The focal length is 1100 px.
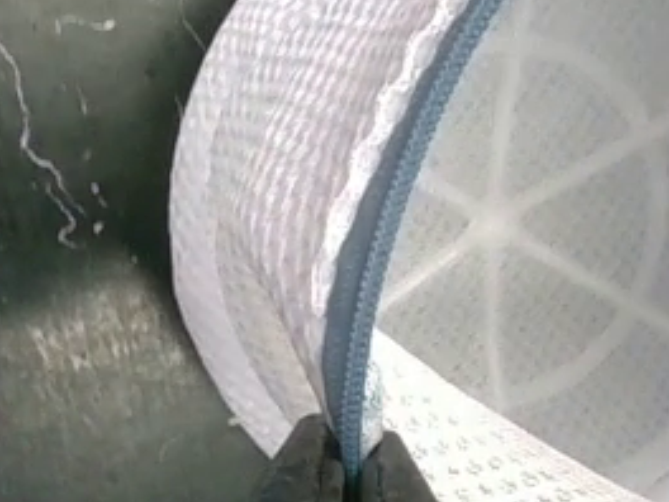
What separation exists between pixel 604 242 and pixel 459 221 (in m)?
0.032

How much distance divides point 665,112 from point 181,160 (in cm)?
10.2

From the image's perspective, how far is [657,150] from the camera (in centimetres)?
22.8

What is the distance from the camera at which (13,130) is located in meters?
0.251

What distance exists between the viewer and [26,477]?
264mm

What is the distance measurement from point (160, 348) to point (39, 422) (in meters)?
0.034

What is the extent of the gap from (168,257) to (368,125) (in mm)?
148

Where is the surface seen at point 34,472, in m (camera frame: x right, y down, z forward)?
(-0.073, 0.054, 0.265)

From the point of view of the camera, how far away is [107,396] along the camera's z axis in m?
0.268

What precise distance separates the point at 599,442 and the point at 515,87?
3.10 inches

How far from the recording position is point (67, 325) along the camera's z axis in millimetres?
261

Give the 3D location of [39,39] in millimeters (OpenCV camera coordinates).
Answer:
(-66, -47, 250)

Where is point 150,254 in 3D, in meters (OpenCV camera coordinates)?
(-0.044, 0.001, 0.266)

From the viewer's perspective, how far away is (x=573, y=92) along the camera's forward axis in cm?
22.8

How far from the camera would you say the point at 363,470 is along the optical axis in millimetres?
120

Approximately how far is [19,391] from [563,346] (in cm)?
12.8

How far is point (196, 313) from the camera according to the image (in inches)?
9.74

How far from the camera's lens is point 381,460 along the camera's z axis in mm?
123
